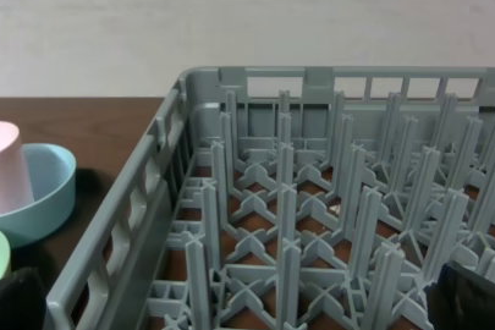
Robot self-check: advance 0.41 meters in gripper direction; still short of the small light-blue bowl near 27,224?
nope
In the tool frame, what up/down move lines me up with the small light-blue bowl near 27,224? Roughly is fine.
Shift 0.12 meters down.
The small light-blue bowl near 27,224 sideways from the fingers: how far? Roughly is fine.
0.17 meters to the left or so.
